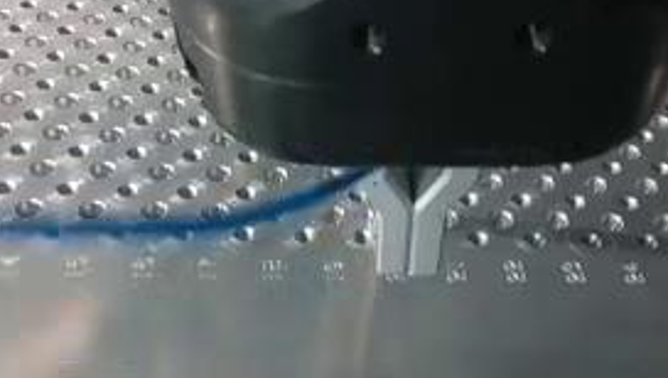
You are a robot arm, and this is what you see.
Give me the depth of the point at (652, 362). 8.7 inches
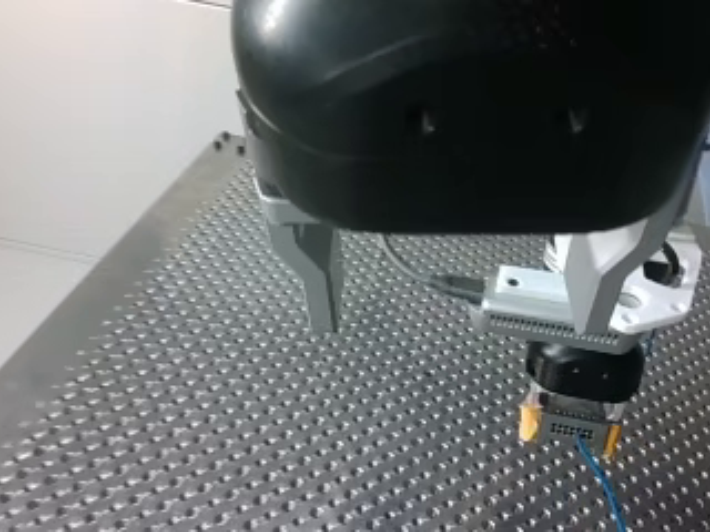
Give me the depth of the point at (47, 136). 61.4 inches
